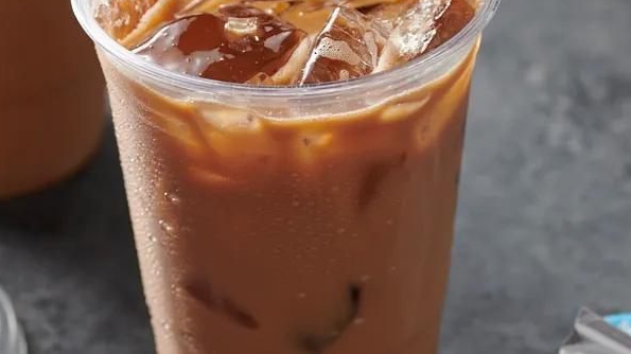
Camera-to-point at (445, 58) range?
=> 53.0 cm
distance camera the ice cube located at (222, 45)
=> 53.8 cm
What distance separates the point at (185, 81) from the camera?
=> 52.7 cm
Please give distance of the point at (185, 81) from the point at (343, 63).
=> 3.3 cm
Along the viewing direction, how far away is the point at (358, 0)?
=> 55.7 cm
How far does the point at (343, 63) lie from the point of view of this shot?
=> 53.0 cm
